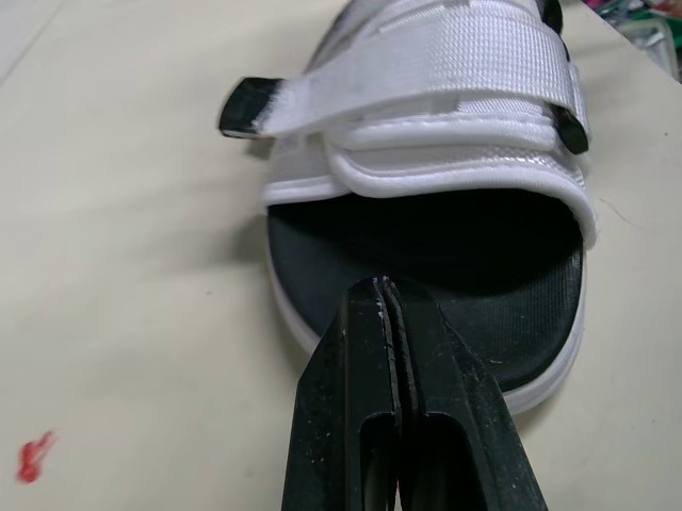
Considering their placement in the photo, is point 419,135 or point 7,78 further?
point 7,78

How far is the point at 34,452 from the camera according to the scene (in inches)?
4.15

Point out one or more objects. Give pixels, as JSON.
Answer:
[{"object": "black footbed", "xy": [448, 241]}]

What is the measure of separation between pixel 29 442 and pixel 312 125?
11.2 centimetres

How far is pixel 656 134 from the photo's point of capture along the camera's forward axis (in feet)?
0.497

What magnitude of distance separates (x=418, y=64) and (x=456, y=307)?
59 millimetres

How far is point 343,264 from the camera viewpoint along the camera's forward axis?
4.56 inches

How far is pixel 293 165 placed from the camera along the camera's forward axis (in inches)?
4.93

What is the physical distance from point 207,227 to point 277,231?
32mm

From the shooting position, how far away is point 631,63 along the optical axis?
183mm

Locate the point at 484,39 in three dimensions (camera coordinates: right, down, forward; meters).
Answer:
(0.033, -0.050, 0.095)

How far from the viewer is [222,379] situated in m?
0.109

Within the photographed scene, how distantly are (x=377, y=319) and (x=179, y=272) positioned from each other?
3.28 inches

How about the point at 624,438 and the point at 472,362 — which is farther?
the point at 624,438

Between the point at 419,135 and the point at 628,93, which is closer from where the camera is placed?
the point at 419,135

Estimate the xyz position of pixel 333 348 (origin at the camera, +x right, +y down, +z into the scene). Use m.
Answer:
(-0.002, 0.015, 0.069)

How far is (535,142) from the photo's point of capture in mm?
91

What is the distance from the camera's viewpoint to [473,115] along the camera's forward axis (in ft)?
0.301
